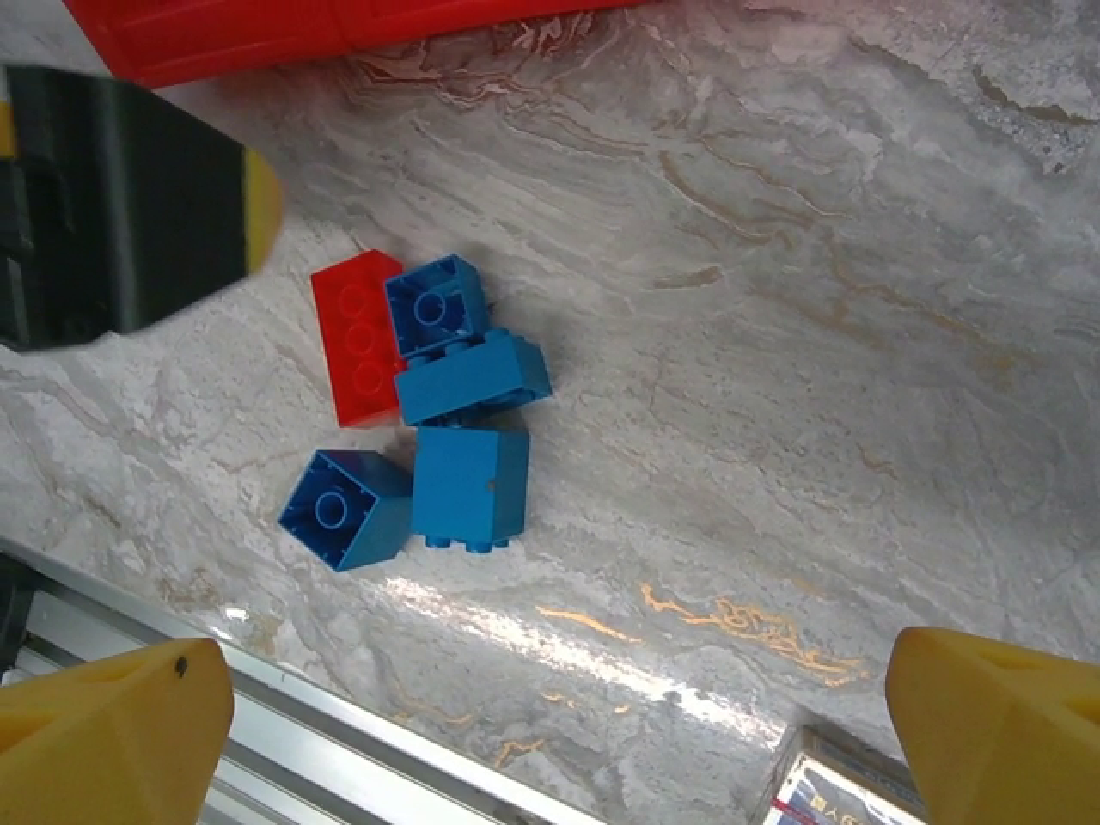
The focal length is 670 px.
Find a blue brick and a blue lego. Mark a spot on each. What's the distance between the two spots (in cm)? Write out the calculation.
Blue brick: pixel (437, 301), depth: about 25.5 cm
Blue lego: pixel (349, 511), depth: about 23.5 cm
Gap in the image plane: about 8.2 cm
Depth gap = 25.5 - 23.5 = 2.0 cm
Total distance = sqrt(gap in the image plane^2 + depth gap^2) = sqrt(8.2^2 + 2.0^2) = 8.4 cm
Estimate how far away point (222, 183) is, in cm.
17.7
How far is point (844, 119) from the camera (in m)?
0.23
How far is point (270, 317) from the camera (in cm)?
30.2
